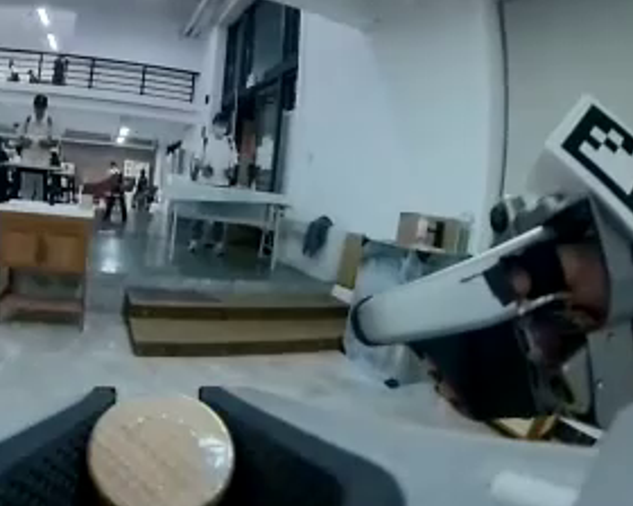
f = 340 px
Q: How far back from the lens is the spot at (188, 53)? No need to be exact. Reply in plain English.
A: The distance from the camera to the spot at (188, 53) comes out to 15 feet.
Q: distance camera the spot at (295, 285)
No need to be exact. Reply in plain English.
A: From the viewpoint of this photo, the spot at (295, 285) is 10 feet away.
Q: Looking at this photo, what's the depth of the spot at (414, 37)? No need to be exact. Reply in plain English.
A: From where the picture was taken, the spot at (414, 37) is about 8 feet away.
Q: How far apart are the spot at (374, 202) and the spot at (132, 346) in real space, point to point? No need to be exact. Reply in plain English.
A: The direct distance between the spot at (374, 202) and the spot at (132, 346) works out to 7 feet.
Q: How far does the spot at (295, 285) sit from the spot at (378, 224)? No need to be exact. Reply in plain English.
A: The spot at (295, 285) lies at a distance from the spot at (378, 224) of about 3 feet.
Q: I'd like to know which is nearer the camera: the spot at (204, 272) or the spot at (132, 346). Reply in plain English.
A: In the depth comparison of the spot at (204, 272) and the spot at (132, 346), the closer one is the spot at (132, 346).
